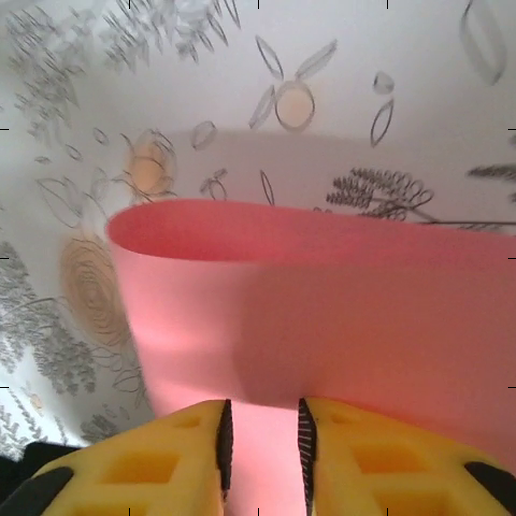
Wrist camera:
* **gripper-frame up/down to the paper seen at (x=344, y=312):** up: 26 mm
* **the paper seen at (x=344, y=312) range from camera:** 84 mm
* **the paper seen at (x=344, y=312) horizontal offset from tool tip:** right: 16 mm
